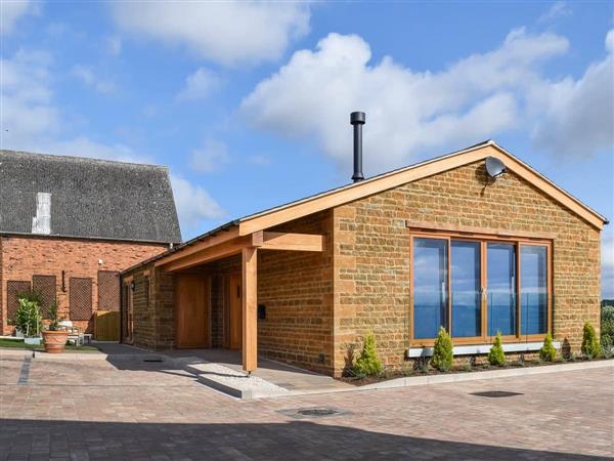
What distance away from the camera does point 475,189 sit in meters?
14.2

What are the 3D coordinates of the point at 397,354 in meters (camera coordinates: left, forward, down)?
(-1.80, 12.81, 2.47)

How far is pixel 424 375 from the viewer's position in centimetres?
1234

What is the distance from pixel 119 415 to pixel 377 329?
18.1 ft

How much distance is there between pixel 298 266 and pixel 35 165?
73.7 feet

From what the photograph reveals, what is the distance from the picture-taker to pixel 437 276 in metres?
13.5

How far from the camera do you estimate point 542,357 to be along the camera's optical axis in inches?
577

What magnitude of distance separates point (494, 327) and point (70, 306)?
66.6 ft

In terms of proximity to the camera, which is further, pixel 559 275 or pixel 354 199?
pixel 559 275

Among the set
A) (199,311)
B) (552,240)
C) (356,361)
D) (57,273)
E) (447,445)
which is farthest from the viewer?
(57,273)

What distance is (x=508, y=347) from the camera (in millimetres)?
14227

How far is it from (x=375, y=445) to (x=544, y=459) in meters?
1.74

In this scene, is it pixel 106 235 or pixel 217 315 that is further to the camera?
pixel 106 235

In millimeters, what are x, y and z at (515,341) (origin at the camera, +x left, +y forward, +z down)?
(-4699, 14547, 2505)

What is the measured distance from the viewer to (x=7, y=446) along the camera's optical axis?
6.73 meters

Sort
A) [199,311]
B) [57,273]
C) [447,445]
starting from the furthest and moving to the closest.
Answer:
[57,273], [199,311], [447,445]

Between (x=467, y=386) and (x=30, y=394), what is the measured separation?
748cm

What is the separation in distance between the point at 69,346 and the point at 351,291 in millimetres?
12435

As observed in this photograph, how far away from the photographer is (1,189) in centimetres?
2969

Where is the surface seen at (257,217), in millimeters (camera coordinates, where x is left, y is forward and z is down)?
(887, 11523, -229)

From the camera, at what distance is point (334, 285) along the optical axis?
12.1m

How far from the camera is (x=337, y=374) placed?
12.1m

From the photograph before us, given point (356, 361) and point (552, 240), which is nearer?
point (356, 361)
